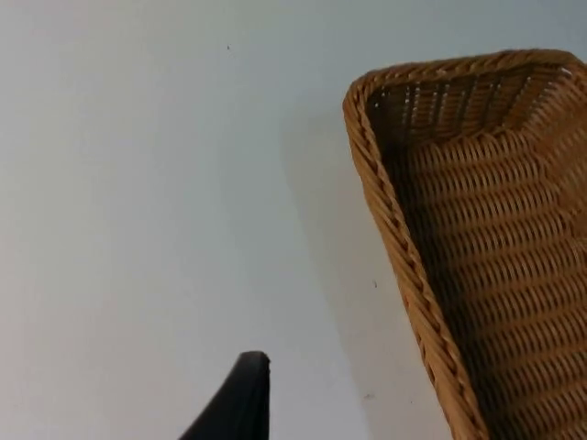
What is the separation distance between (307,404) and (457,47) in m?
0.328

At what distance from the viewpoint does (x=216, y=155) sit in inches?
15.64

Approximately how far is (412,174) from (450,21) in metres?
0.175

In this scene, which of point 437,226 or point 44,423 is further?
point 437,226

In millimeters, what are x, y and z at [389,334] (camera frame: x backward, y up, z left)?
(-365, -67, -60)

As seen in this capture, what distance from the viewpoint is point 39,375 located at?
31.5cm

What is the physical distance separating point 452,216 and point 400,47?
0.534ft

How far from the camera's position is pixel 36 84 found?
1.297 ft

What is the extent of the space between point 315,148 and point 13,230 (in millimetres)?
208

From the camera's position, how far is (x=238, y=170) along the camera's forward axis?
1.297ft

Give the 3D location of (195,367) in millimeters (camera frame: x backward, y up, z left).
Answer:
(-333, -81, 60)

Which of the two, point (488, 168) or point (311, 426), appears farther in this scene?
point (488, 168)

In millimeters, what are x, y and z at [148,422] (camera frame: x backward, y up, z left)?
(-315, -107, 83)

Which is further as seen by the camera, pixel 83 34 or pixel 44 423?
pixel 83 34

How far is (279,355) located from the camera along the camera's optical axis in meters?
0.345

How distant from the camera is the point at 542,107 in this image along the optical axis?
1.401 feet

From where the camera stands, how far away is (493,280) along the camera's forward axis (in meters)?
0.386

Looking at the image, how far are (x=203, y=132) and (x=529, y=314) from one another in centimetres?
25.8

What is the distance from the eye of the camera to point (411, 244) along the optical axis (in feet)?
1.067

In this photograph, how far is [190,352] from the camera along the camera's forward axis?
33.6 centimetres

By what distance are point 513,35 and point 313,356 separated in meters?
0.348
